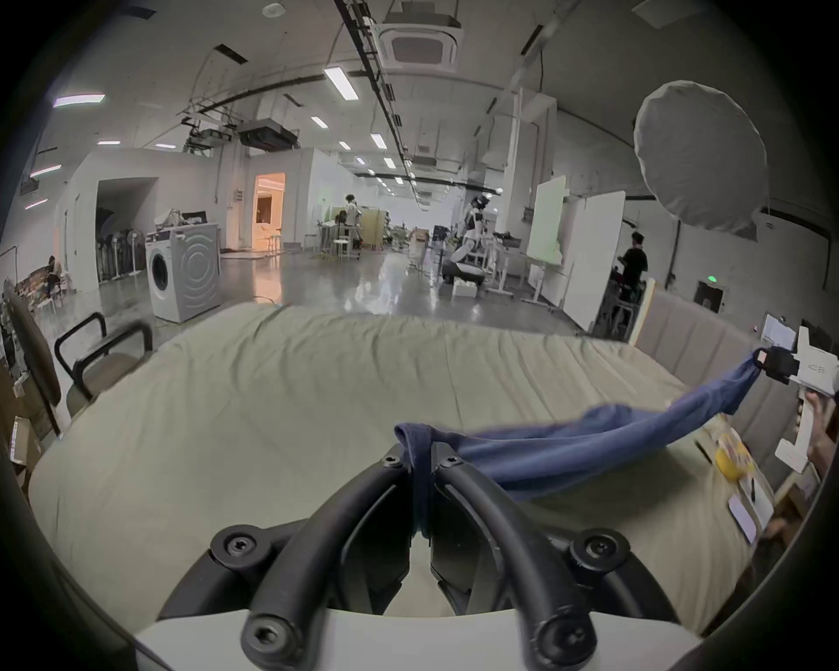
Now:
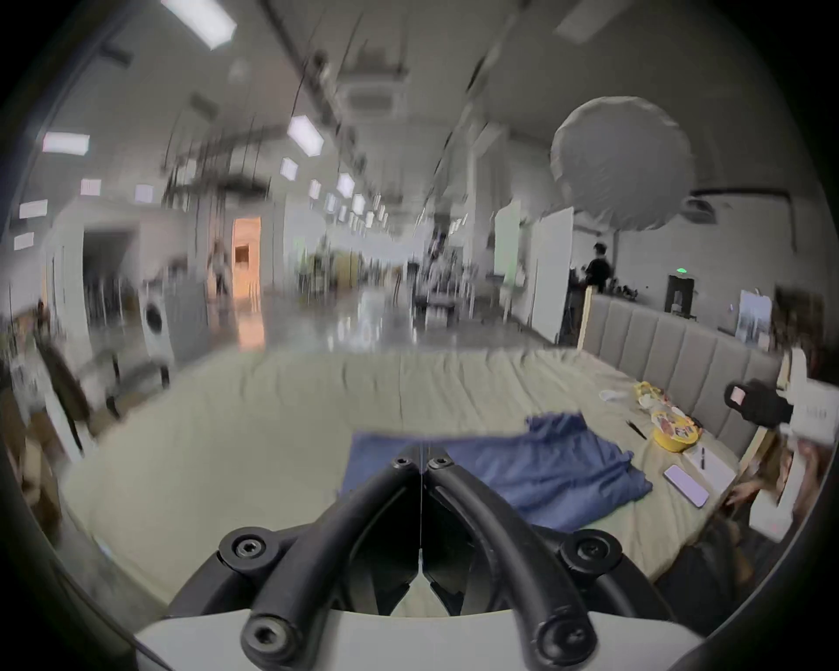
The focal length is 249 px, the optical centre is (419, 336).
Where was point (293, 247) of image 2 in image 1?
[318, 200]
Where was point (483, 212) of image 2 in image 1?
[522, 184]
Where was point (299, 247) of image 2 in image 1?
[324, 202]
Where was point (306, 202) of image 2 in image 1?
[334, 156]
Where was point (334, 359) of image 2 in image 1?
[361, 325]
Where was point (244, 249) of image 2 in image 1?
[267, 200]
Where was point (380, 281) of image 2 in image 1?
[405, 244]
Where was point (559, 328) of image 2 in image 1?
[595, 317]
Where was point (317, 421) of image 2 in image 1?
[337, 418]
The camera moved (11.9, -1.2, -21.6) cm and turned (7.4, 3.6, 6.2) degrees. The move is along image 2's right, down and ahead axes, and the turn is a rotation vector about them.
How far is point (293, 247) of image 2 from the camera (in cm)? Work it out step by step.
Match in image 1: (318, 200)
Lens distortion: too large to triangulate
Depth by eye ≈ 650.4 cm
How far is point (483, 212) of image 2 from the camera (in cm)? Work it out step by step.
Match in image 1: (522, 184)
Lens distortion: too large to triangulate
Depth by eye ≈ 564.0 cm
